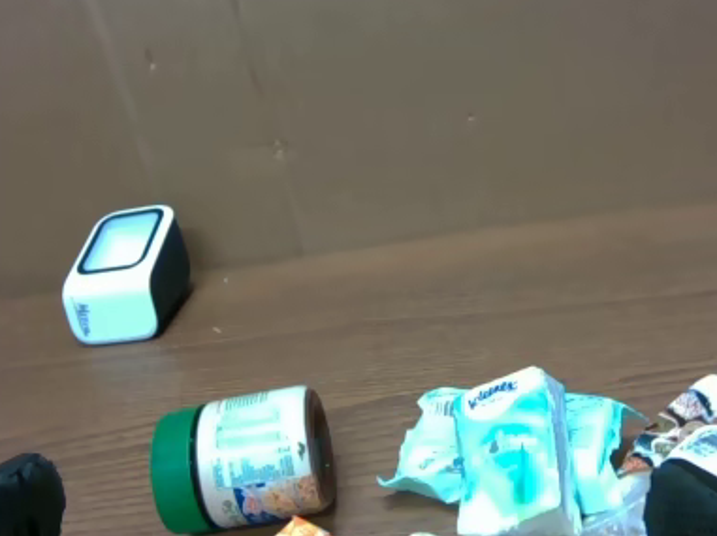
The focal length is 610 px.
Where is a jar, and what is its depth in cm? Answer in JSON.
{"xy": [239, 450], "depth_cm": 30.1}
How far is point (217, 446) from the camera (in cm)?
30.4
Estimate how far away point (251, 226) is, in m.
0.656
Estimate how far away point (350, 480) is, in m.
0.350
